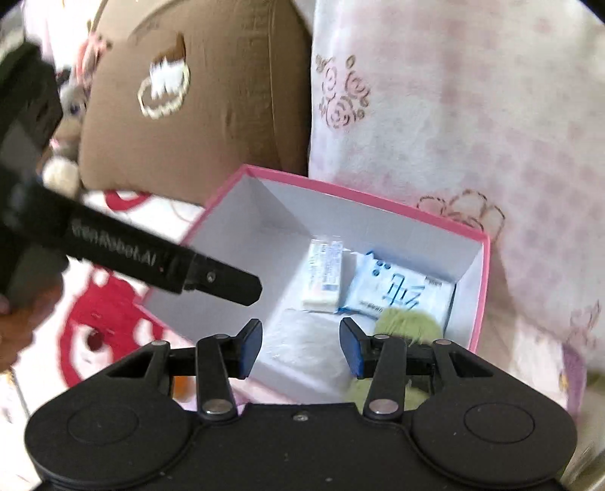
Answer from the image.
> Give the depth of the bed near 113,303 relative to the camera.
364 millimetres.
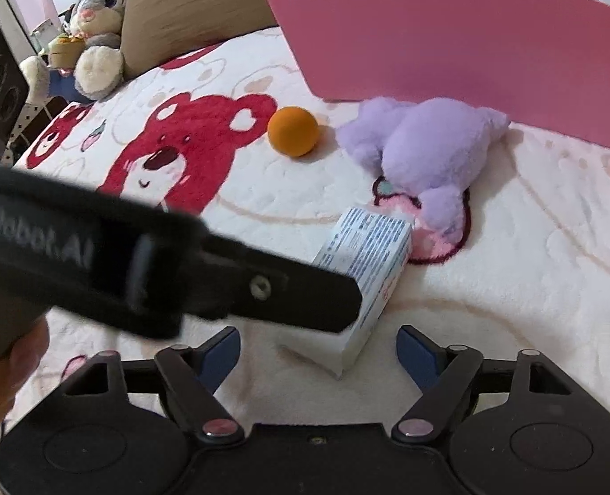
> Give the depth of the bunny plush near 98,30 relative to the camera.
544 millimetres.
